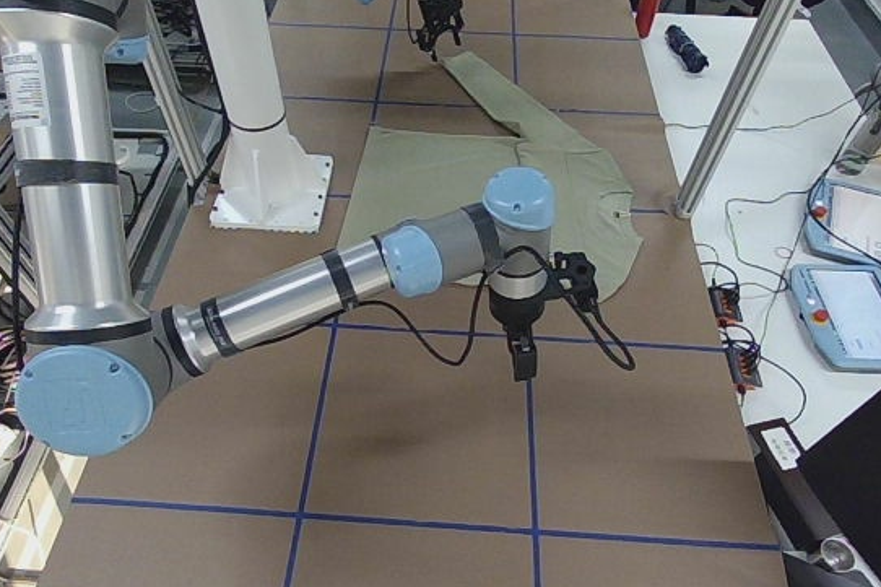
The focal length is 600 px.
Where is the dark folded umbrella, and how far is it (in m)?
(694, 60), 1.960 m
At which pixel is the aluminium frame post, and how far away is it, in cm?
(753, 78), 113.4 cm
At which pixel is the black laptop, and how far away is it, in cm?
(855, 513), 92.2 cm
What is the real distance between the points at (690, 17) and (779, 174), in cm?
87.3
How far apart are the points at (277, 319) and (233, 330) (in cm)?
5.5
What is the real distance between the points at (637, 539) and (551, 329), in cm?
44.5
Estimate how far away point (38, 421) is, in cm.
56.9
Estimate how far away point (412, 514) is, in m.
1.02
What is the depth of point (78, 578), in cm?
96.4
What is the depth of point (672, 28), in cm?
214.2
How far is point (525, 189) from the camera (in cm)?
63.7
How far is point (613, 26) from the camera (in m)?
1.97
